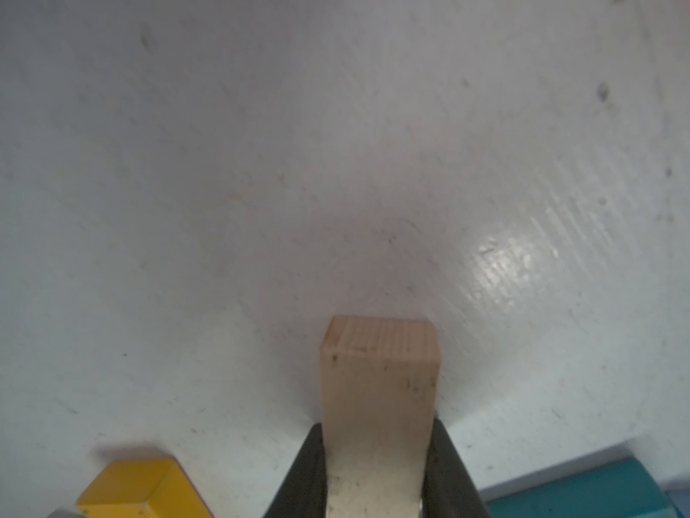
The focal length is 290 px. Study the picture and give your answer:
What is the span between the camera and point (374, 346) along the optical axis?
6.6cm

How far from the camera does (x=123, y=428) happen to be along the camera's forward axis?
102mm

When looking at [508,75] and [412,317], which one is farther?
[412,317]

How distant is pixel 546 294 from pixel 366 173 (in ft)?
0.167

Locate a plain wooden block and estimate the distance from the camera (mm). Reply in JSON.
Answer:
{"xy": [378, 372], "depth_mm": 65}

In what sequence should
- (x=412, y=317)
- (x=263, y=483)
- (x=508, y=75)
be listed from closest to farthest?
(x=508, y=75) → (x=412, y=317) → (x=263, y=483)

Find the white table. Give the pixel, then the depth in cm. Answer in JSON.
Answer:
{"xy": [196, 178], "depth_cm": 6.6}

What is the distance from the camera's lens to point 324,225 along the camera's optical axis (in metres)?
0.067

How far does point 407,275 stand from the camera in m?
0.070

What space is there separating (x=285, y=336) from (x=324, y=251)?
27 millimetres

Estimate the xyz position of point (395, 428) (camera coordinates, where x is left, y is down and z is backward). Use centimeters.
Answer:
(-1.3, 3.9, -7.0)

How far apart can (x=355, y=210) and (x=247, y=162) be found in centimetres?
2.5

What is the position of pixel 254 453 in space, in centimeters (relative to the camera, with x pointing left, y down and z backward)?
(3.2, 6.4, -10.2)

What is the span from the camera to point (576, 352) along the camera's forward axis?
0.243 ft

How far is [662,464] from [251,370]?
0.430ft

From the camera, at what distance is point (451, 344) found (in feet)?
0.252

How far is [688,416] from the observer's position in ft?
0.256

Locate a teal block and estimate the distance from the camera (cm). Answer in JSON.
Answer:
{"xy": [575, 494], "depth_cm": 8.9}

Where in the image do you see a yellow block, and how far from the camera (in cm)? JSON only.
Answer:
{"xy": [136, 487], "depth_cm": 10.0}

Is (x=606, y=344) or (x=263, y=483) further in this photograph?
(x=263, y=483)

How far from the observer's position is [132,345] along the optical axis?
8.7 cm
